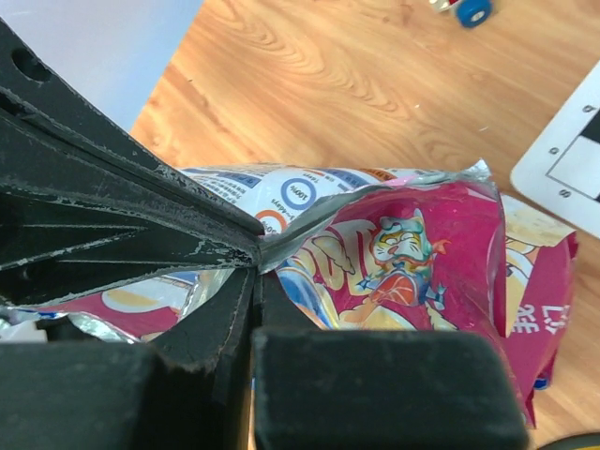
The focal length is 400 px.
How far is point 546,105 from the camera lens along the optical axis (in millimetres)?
337

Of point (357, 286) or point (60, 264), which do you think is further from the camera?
point (357, 286)

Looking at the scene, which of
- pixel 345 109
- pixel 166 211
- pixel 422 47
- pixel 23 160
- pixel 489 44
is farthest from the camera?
pixel 345 109

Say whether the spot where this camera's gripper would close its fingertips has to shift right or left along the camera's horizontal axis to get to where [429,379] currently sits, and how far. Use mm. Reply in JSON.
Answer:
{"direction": "right", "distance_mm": 27}

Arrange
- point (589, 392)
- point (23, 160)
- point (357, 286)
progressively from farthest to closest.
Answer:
point (589, 392), point (357, 286), point (23, 160)

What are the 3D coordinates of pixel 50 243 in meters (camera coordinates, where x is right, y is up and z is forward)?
(-0.070, -0.005, 0.107)

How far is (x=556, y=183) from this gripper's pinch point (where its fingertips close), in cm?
28.5

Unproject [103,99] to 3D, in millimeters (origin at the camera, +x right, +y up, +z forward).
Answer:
(-304, 194, 598)

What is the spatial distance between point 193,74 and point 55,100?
0.50 metres

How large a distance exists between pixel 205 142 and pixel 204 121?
0.099 feet

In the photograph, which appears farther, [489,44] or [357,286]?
[489,44]

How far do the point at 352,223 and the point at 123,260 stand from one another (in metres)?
0.08

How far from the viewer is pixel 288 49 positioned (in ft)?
1.56

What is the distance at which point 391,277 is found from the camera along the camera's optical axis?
0.507 ft

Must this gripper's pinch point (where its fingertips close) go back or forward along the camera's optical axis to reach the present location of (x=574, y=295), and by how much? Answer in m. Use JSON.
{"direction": "forward", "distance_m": 0.167}

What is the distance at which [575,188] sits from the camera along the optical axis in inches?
12.64

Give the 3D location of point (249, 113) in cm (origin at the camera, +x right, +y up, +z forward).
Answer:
(-6.3, 13.8, 49.4)

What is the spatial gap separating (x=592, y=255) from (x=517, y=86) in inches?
5.82

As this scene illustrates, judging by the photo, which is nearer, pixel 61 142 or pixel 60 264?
pixel 61 142

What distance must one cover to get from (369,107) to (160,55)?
375 millimetres

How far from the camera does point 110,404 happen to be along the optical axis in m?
0.03

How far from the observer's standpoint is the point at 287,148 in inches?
18.12

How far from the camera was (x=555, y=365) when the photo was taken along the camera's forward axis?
31.7 centimetres

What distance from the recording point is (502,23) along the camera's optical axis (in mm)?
360

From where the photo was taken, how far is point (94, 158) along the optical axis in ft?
0.32

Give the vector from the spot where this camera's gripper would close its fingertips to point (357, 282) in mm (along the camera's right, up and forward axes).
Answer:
(38, -5, 9)

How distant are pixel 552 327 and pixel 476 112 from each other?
0.21 metres
